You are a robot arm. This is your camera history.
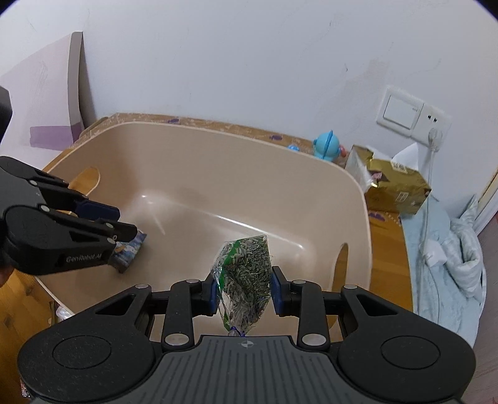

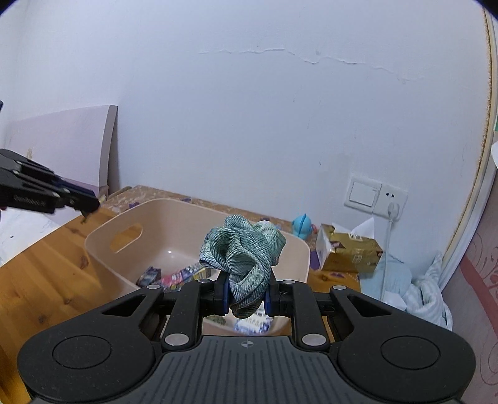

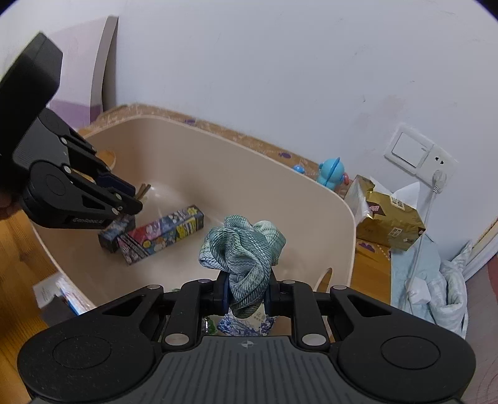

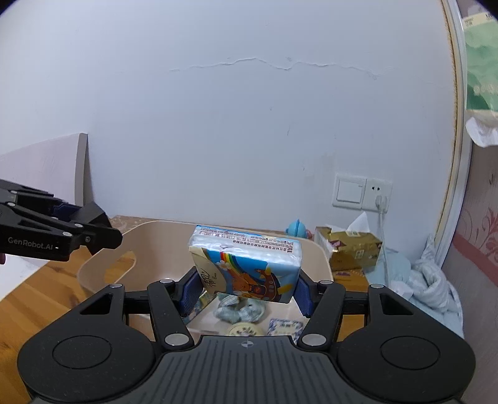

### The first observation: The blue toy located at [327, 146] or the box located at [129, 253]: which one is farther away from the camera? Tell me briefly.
The blue toy, by depth.

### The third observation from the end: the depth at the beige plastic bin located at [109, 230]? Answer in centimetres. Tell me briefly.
Looks like 32.7cm.

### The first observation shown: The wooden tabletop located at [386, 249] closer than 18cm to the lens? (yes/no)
no

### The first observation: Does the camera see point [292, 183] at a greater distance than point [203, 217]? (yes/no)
no

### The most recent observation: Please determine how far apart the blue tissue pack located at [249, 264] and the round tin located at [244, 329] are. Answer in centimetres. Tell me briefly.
21.8cm or so.

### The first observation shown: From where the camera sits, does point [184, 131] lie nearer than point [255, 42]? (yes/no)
yes

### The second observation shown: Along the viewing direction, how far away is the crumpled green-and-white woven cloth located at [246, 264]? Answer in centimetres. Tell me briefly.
About 12.3cm.

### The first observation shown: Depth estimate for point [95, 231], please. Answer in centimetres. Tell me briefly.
About 14.4cm from the camera.

